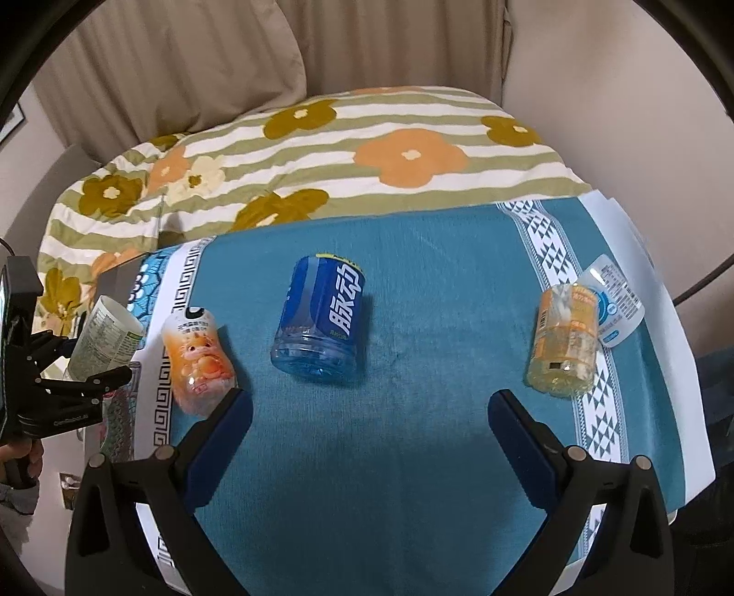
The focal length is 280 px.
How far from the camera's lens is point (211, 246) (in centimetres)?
32.0

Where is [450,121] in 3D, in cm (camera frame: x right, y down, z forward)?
(26.5, -61.4, 72.6)

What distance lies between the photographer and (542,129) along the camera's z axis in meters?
0.777

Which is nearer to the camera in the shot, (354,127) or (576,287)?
(576,287)

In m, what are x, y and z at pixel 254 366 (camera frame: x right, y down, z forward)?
(-0.105, 0.050, 0.243)

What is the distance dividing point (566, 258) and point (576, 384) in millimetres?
169

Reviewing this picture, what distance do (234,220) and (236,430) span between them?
65.7cm

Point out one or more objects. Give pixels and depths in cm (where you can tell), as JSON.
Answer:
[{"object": "blue cup", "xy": [324, 317], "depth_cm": 19.3}, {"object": "orange cup", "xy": [200, 362], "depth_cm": 19.1}, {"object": "flowered striped cover", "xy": [321, 156], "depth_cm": 67.4}, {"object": "yellow cup", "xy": [564, 339], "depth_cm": 17.2}, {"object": "teal cloth", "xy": [413, 459], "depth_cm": 19.7}, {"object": "white cup", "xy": [613, 298]}]

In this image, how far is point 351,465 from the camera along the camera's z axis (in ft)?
0.653

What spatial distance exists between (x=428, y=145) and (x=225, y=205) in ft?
1.877

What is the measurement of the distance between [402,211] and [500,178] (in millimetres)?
276

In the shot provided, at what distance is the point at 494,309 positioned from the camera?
248 mm

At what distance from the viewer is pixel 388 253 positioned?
0.941 ft

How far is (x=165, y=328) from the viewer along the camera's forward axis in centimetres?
20.6

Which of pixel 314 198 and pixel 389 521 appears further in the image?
pixel 314 198

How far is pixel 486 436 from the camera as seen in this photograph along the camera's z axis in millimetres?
199

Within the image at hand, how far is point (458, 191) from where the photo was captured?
0.576m

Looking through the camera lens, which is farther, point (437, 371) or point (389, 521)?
point (437, 371)
